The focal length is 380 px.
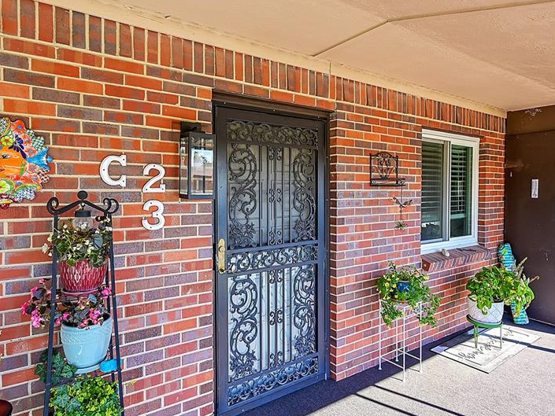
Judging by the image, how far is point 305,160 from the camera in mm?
2943

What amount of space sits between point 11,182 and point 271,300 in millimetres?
1829

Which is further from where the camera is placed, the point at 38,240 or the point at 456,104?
the point at 456,104

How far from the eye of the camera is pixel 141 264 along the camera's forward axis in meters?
2.12

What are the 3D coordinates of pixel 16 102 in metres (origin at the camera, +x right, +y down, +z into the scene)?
(-1.22, -0.49, 1.74)

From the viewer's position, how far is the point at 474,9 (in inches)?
75.4

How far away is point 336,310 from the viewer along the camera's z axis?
307cm

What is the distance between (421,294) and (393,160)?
1182mm

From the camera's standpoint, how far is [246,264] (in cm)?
270

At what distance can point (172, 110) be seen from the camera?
2.19m

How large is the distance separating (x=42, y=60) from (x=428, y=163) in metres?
3.54

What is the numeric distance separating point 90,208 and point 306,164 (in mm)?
1603

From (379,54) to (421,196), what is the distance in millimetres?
1684

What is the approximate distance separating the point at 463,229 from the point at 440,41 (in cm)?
266

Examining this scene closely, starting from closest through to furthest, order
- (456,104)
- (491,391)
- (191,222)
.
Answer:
1. (191,222)
2. (491,391)
3. (456,104)

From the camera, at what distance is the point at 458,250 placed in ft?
13.8

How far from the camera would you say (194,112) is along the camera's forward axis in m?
2.27

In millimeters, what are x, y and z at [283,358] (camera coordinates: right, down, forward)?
(47, 1153, 2928)

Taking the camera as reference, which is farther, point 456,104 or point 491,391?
point 456,104

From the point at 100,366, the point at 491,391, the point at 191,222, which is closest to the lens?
the point at 100,366

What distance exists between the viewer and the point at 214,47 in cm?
233

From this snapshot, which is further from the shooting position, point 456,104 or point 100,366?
point 456,104

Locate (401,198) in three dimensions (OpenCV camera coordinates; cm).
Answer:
(114, -9, 349)
